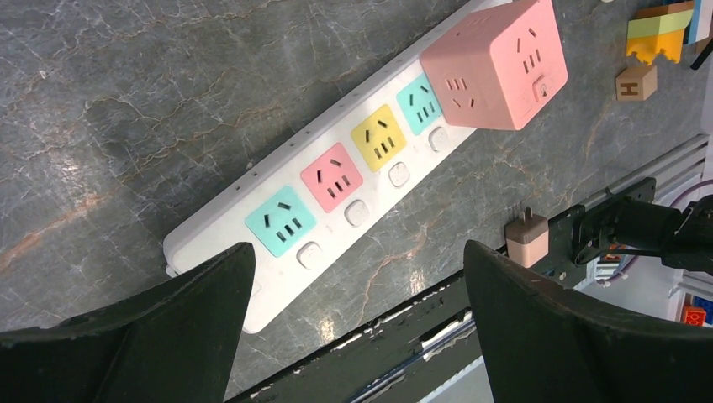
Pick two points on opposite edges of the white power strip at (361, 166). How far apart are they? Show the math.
Actual span: about 8.0 cm
Edge pixels: (320, 115), (393, 205)
Apparent span = sqrt((393 - 320)^2 + (205 - 115)^2) = 116 px
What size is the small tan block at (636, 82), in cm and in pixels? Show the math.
Actual span: about 4.0 cm
Edge pixels: (636, 66), (636, 100)
Apparent span = 100 - 66 = 34 px
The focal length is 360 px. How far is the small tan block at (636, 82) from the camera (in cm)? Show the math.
Depth = focal length * actual span / apparent span = 360 * 4.0 / 34 = 42.4 cm
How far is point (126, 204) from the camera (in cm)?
20.1
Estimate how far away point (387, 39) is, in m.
0.261
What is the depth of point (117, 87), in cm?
18.6
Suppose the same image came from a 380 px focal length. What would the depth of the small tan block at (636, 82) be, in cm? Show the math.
Depth = focal length * actual span / apparent span = 380 * 4.0 / 34 = 44.7 cm
